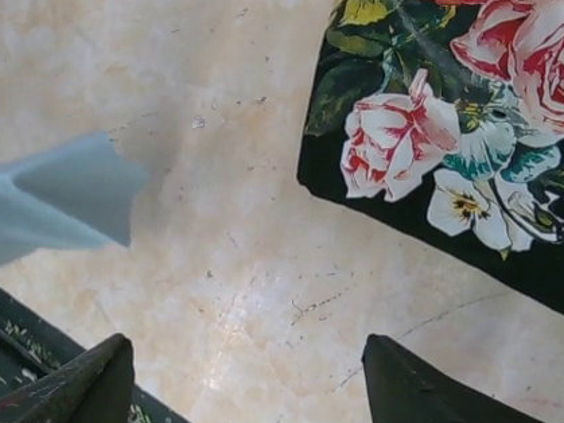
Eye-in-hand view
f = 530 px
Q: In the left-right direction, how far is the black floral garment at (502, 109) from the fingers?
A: Right 10.0 cm
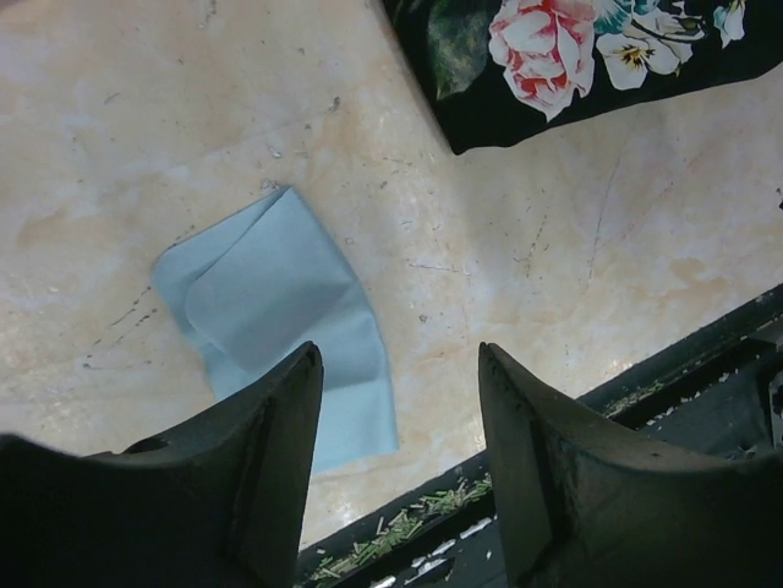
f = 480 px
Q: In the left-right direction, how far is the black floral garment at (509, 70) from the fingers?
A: Right 4.3 cm
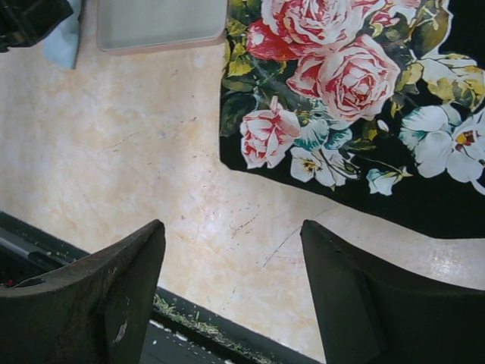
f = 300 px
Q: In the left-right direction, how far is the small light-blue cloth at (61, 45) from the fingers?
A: Left 21.7 cm
